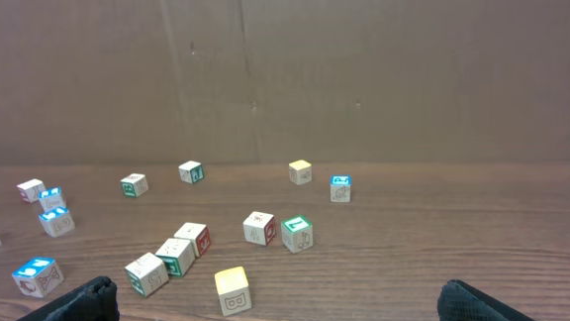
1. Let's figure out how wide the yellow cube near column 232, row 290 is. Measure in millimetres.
Maybe 29 millimetres.
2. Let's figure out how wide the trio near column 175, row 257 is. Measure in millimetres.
Maybe 42 millimetres.
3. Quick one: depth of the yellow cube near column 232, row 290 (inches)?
Approximately 12.0 inches.
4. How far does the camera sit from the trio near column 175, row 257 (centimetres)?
The camera is 35.8 centimetres from the trio near column 175, row 257.
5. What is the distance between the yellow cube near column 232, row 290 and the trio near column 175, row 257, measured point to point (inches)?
roughly 3.6 inches
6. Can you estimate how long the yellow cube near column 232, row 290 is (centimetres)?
I'd put the yellow cube near column 232, row 290 at 4.2 centimetres.
